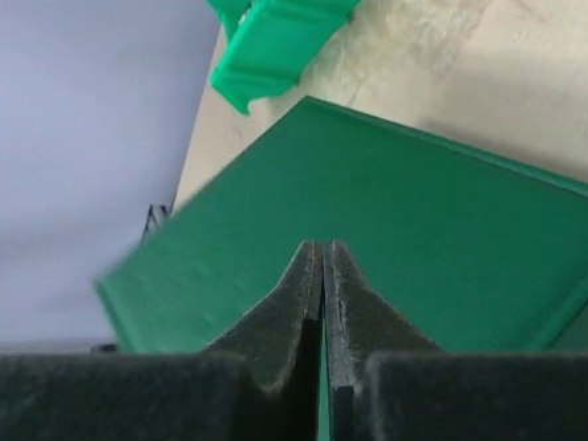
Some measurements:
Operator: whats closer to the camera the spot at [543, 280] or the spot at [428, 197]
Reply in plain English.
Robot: The spot at [543, 280] sits closer.
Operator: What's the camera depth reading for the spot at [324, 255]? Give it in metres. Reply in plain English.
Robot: I'd estimate 0.130 m.
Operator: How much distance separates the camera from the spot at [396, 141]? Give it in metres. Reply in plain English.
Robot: The spot at [396, 141] sits about 0.283 m away.
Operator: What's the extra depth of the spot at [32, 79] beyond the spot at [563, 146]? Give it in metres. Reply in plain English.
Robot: 0.399 m, approximately.
